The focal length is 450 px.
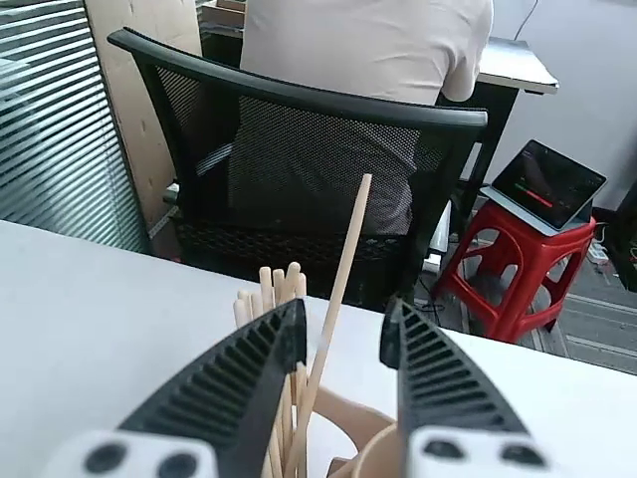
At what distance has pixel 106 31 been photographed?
100.1cm

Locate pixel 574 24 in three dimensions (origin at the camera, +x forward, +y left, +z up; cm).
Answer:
(164.6, -90.5, 78.8)

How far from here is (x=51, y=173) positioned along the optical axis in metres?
0.981

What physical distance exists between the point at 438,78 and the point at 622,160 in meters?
1.596

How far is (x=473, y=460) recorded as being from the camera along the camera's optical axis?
0.073 m

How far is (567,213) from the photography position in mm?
1227

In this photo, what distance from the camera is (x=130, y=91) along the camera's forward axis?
111.0cm

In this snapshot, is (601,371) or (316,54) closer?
(601,371)

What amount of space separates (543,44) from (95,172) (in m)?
1.615

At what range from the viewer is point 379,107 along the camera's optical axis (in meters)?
0.505

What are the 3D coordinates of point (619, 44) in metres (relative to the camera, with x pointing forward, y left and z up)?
(1.652, -1.077, 0.720)

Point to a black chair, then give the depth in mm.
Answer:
(299, 169), 690 mm

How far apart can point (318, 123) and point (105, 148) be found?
2.380 ft

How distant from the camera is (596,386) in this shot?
0.458 metres

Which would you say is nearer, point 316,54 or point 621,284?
point 316,54

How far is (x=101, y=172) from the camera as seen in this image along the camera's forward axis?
111.6 cm

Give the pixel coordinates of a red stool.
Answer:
[518,269]

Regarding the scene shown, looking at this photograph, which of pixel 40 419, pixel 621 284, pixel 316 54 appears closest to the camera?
pixel 40 419

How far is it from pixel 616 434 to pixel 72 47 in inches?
44.37
